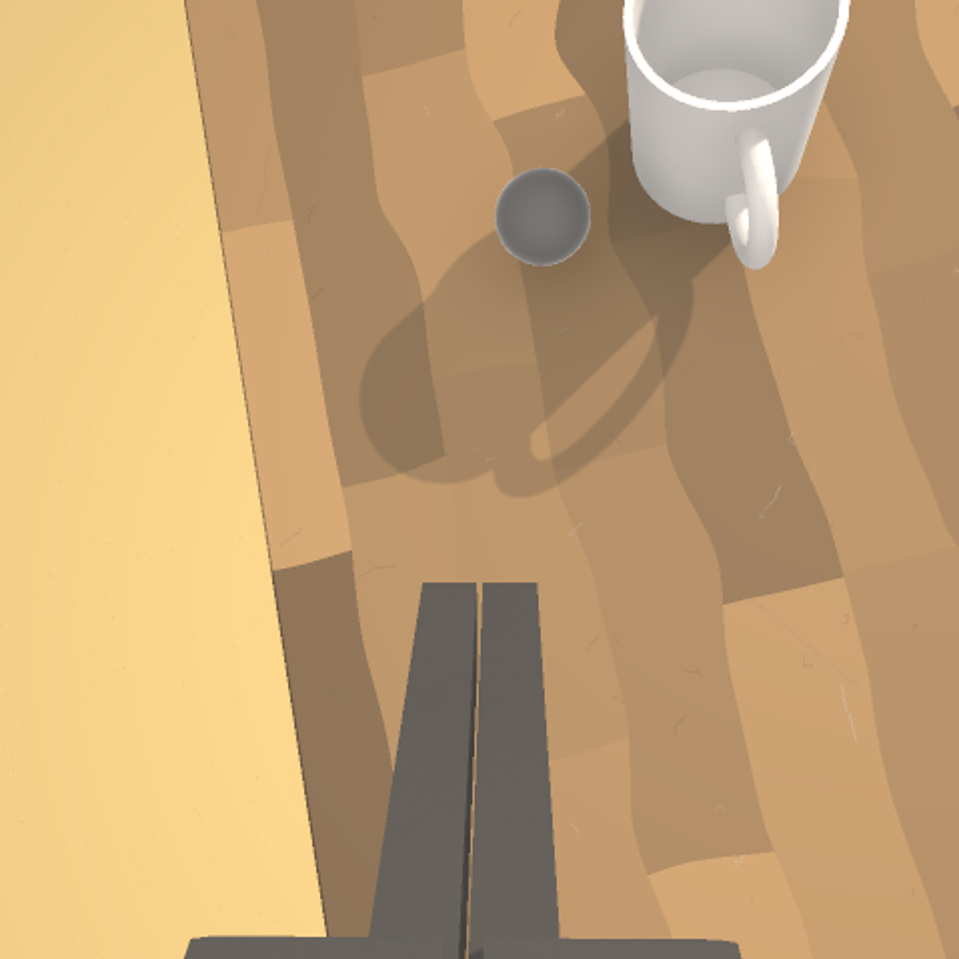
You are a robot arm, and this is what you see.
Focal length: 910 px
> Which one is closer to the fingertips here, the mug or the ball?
The ball
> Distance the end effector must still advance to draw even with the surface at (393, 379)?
29.2 cm
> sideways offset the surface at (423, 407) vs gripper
Left 3.2 cm
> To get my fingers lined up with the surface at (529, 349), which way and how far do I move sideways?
Right 1.4 cm
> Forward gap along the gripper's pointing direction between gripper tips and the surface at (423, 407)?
28.3 cm
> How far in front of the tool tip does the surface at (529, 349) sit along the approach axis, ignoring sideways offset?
28.9 cm
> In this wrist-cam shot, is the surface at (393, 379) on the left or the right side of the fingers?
Left
